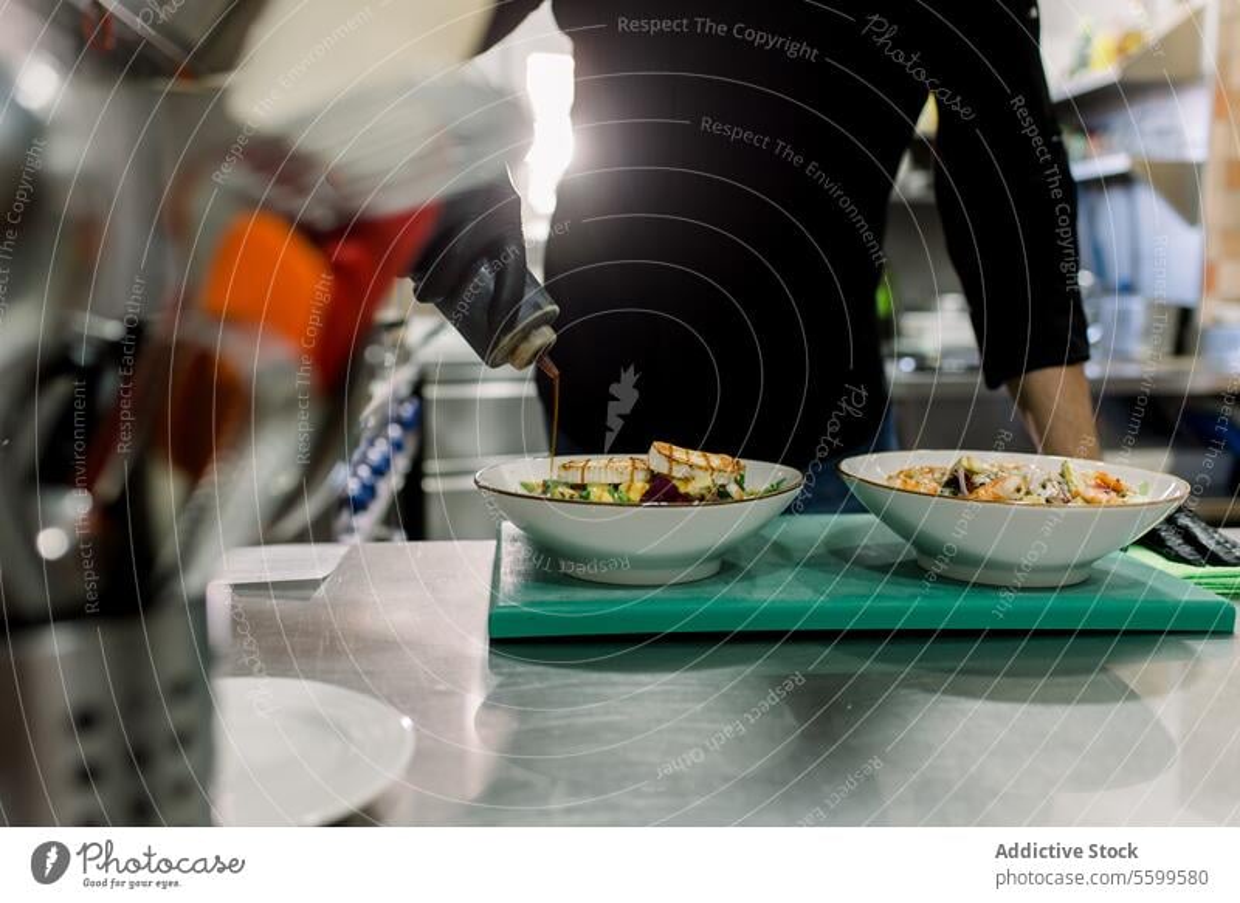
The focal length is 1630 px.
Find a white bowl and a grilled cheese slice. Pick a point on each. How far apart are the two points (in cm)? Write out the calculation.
White bowl: at (1008, 524), depth: about 113.0 cm
Grilled cheese slice: at (693, 465), depth: about 118.3 cm
Difference across the image: about 21.9 cm
Depth difference = 118.3 - 113.0 = 5.3 cm
Distance = sqrt(difference across the image^2 + depth difference^2) = sqrt(21.9^2 + 5.3^2) = 22.5 cm
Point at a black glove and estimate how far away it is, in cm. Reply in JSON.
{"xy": [484, 274], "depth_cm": 117.0}
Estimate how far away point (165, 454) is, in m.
0.907
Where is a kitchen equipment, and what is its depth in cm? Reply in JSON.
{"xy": [831, 595], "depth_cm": 115.5}
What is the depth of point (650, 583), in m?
1.178
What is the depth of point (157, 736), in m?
0.987
